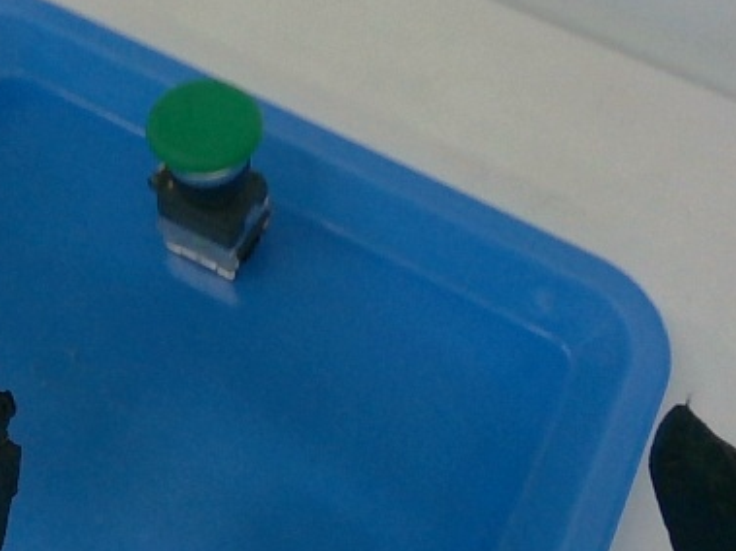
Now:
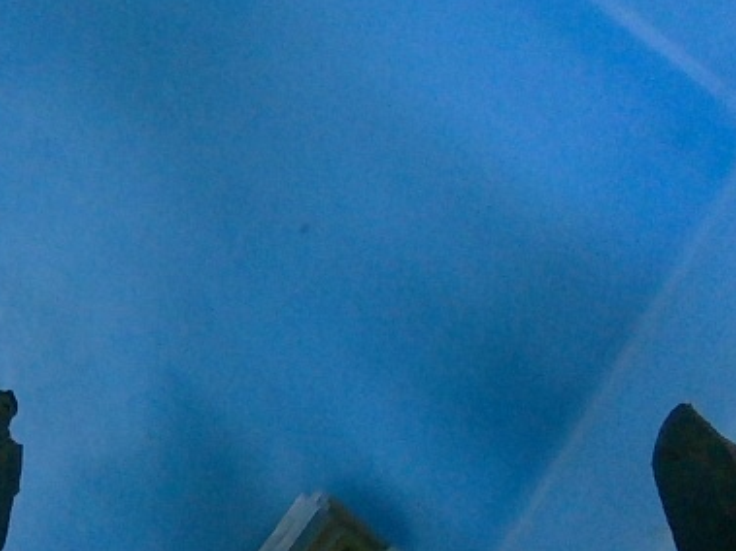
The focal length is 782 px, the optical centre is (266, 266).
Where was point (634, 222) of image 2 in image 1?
[513, 423]
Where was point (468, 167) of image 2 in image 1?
[407, 407]
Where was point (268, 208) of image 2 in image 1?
[293, 450]
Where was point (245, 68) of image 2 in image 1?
[267, 370]
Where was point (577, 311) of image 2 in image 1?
[488, 484]
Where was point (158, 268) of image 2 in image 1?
[234, 496]
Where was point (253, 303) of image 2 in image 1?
[292, 508]
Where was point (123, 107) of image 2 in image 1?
[201, 404]
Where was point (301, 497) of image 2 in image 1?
out of view
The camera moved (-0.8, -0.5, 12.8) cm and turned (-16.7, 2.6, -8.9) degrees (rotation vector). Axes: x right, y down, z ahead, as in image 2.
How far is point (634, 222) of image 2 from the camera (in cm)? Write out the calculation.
Same point in image 1: (513, 423)
Lens distortion: small
Without the rotation = (513, 423) rotated by (16.7, -2.6, 8.9) degrees = (461, 226)
Disparity in x = 461 - 634 = -173 px
Pixels from centre = 461 - 266 = 195 px
Depth = (focal length * move right - pixels from centre * move ahead) / disparity = (782 * (-0.8) - 195 * 12.8) / (-173) = (-625.6 - 2496) / (-173) = -3121.6 / (-173) = 18.0 cm
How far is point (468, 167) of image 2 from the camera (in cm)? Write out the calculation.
Same point in image 1: (407, 407)
Lens distortion: small
Without the rotation = (407, 407) rotated by (16.7, -2.6, 8.9) degrees = (364, 195)
Disparity in x = 364 - 468 = -104 px
Pixels from centre = 364 - 266 = 98 px
Depth = (focal length * move right - pixels from centre * move ahead) / disparity = (782 * (-0.8) - 98 * 12.8) / (-104) = (-625.6 - 1254.4) / (-104) = -1880 / (-104) = 18.1 cm
